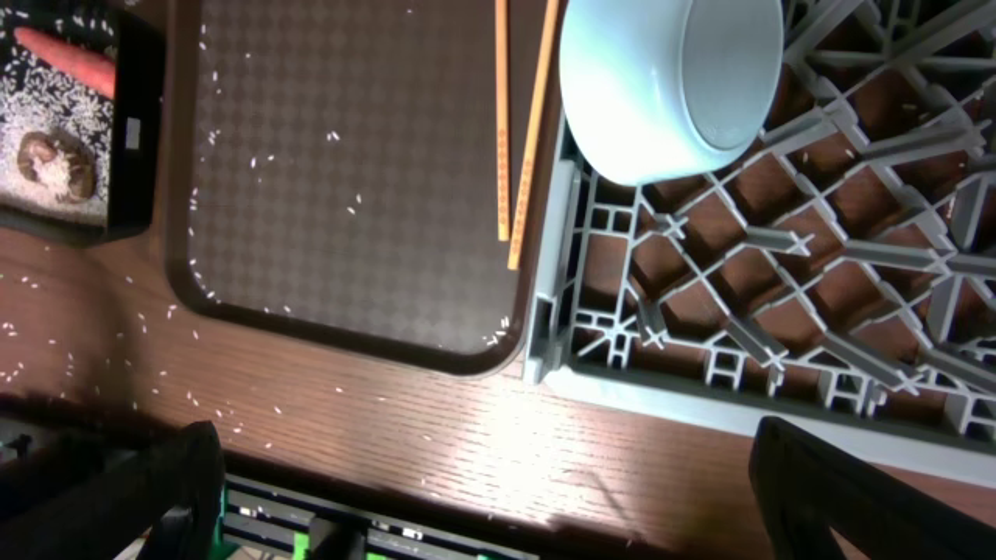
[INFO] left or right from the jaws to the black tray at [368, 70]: left
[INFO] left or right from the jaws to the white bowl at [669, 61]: right
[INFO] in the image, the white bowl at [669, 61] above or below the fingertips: above
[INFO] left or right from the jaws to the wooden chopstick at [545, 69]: right
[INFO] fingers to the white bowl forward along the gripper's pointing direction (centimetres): 14.2
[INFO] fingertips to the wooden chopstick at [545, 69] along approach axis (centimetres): 27.3
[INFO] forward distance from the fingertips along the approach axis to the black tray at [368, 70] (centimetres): 30.7
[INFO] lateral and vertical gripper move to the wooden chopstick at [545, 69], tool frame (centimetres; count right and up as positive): 3.1, 5.9
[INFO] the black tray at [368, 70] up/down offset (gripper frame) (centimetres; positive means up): 5.7
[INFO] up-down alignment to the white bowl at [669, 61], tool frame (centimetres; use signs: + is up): 6.6
